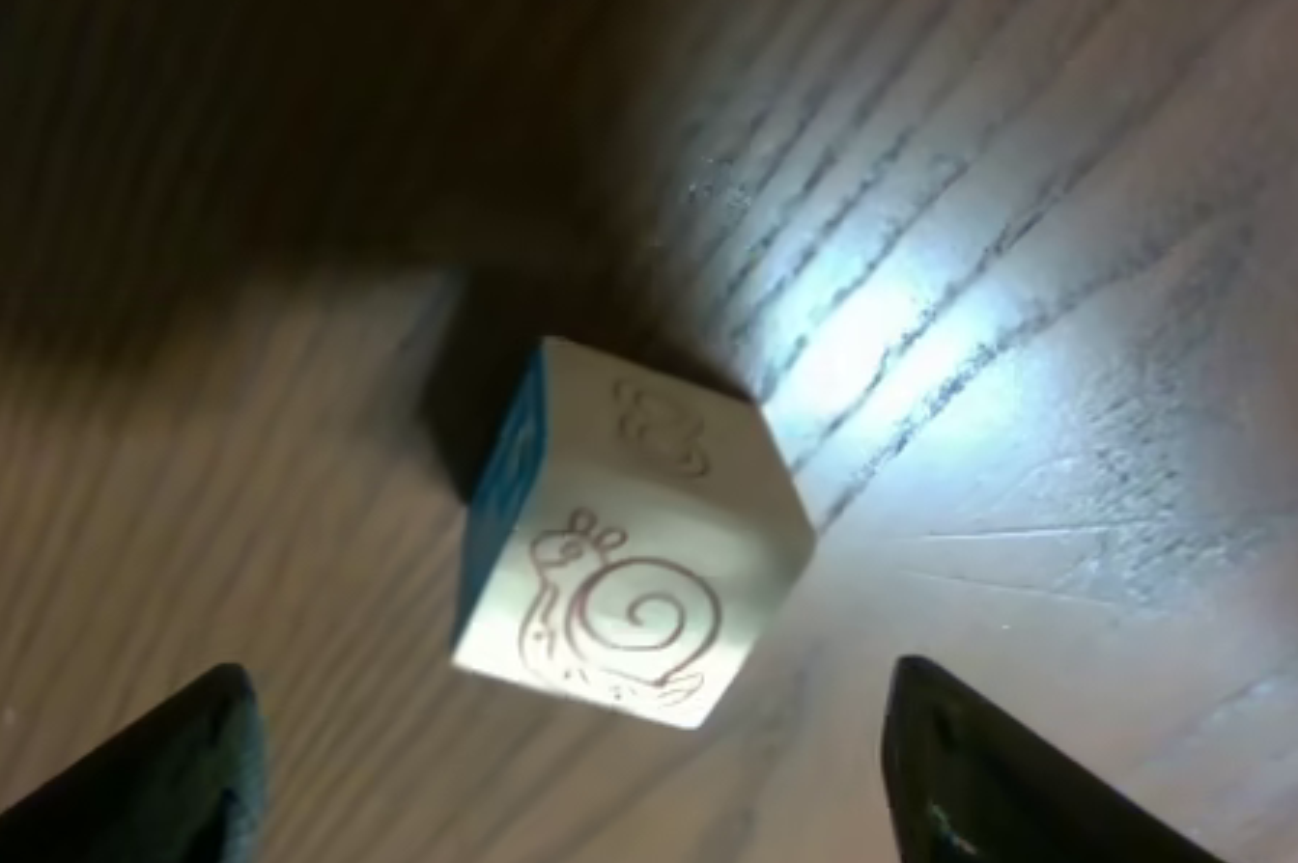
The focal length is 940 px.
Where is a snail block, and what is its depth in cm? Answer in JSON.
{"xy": [638, 542], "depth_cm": 9.4}
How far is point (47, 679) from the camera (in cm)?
14.3
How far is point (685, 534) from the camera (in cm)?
9.3
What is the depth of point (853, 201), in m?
0.108
